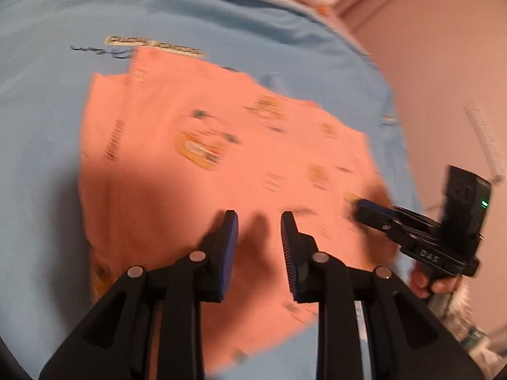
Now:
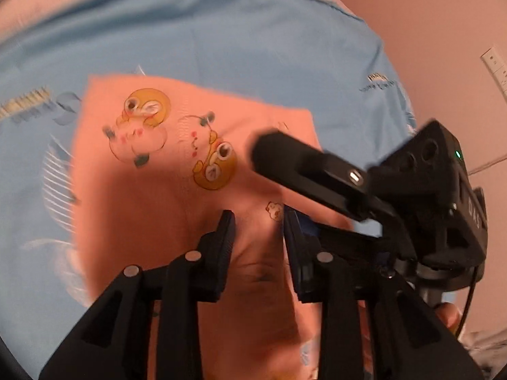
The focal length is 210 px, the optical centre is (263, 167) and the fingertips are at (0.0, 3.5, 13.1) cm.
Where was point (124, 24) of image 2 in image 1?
[256, 30]
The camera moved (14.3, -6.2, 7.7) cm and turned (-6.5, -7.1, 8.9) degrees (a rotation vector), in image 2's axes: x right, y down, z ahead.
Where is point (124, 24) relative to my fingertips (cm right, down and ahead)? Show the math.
Same point in image 1: (256, 30)
Lens distortion: too large to triangulate
Depth: about 15.1 cm
Right of the camera: about -15.3 cm
Down from the camera: about -15.7 cm
Offset = (right, down, depth) - fingertips = (-15.3, -15.7, 15.1) - (0.0, 3.5, 13.1) = (-15.3, -19.2, 2.0) cm
Between the fingers? no
